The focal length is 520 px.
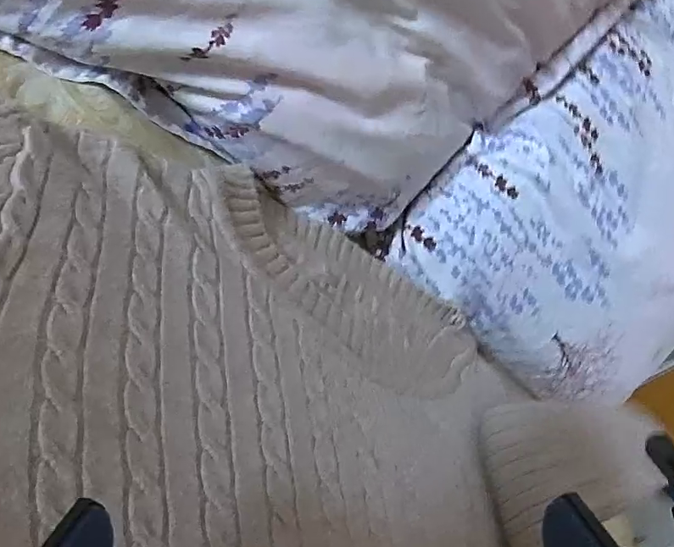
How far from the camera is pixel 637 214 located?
0.38 metres

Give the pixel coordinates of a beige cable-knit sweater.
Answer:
(162, 400)

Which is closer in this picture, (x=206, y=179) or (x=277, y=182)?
(x=206, y=179)

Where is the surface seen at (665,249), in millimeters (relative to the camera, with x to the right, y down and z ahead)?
(298, -33, 407)

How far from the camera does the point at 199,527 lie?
14.7 centimetres

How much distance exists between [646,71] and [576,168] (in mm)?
116

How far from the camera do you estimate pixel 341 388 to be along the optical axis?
0.813 ft

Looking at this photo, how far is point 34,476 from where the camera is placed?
0.377 feet

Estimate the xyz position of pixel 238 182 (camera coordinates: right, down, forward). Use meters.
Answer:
(-0.050, -0.048, 0.263)

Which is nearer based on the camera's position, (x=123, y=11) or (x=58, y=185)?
(x=58, y=185)

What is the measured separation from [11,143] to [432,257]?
26.4cm

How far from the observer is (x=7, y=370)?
125 mm

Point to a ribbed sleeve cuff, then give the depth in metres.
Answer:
(537,476), 0.287 metres

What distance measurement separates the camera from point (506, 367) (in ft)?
1.39

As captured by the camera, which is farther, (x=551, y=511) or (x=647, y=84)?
(x=647, y=84)

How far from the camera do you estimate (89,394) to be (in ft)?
0.47

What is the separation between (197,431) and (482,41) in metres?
0.27

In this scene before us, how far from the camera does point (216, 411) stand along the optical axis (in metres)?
0.18

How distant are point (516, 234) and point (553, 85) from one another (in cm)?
11.5
